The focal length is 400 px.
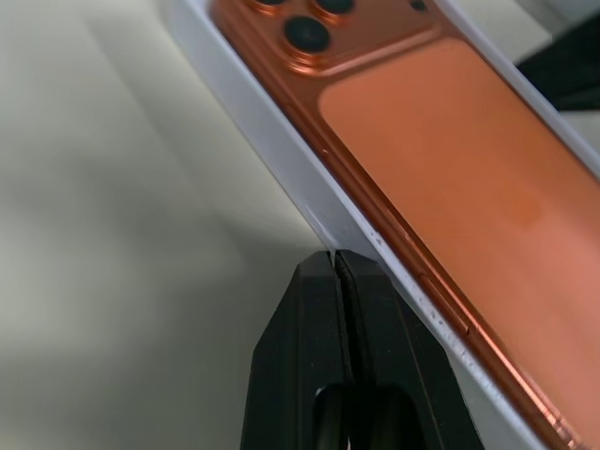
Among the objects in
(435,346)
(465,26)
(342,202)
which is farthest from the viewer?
(465,26)

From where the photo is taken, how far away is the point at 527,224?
0.323ft

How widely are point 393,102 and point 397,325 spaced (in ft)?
0.216

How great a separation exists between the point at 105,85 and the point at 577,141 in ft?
0.462

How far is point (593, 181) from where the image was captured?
10.9 cm

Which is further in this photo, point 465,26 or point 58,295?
point 465,26

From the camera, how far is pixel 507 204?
0.326 feet

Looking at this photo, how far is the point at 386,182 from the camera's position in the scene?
0.314ft

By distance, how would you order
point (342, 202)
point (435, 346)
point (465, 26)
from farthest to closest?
point (465, 26)
point (342, 202)
point (435, 346)

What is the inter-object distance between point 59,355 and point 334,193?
0.223ft

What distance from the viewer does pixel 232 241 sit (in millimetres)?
102

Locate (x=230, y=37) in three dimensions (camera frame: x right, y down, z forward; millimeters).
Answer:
(-18, -49, 102)

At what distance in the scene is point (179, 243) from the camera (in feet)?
0.316

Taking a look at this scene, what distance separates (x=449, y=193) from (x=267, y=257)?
0.049 metres

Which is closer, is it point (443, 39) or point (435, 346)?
point (435, 346)

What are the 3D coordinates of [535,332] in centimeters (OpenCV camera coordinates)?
(5.3, 2.5, 8.8)

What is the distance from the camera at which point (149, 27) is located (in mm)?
121

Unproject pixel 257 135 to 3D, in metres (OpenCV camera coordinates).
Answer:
(-0.012, -0.024, 0.106)

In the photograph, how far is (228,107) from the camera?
112 millimetres

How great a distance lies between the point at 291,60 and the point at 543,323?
0.088m

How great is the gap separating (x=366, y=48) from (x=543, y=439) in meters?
0.102

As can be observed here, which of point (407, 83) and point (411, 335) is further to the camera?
point (407, 83)

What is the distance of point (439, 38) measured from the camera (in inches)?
4.62
